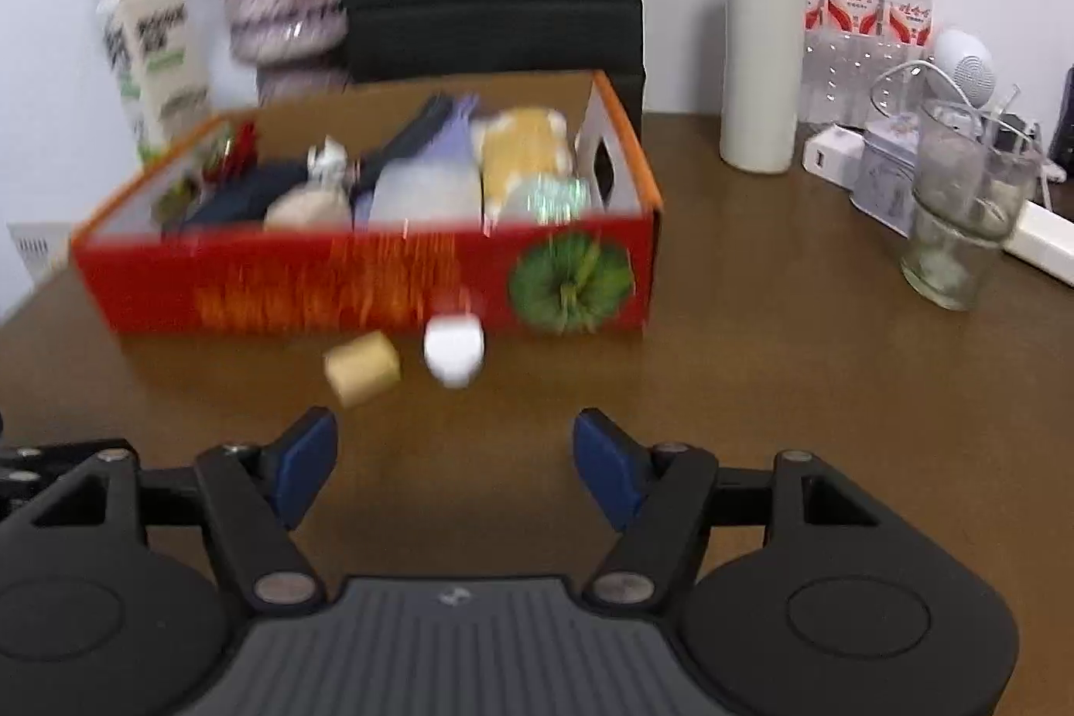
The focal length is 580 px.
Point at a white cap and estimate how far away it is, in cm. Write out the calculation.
Location: (453, 346)
Edge pixels: (454, 315), (454, 388)
Apparent size = 388 − 315 = 73 px
True size ≈ 3.5 cm
Depth = focal length × true size / apparent size = 580 × 3.5 / 73 = 27.8 cm
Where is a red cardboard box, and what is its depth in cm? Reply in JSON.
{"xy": [378, 282], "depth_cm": 27.0}
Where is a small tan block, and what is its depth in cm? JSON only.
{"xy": [364, 368], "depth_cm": 26.5}
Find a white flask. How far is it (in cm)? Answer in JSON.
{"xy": [761, 27], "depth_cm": 34.6}
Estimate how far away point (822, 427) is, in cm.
21.2
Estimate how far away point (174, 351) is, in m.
0.309
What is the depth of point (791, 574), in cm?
5.2
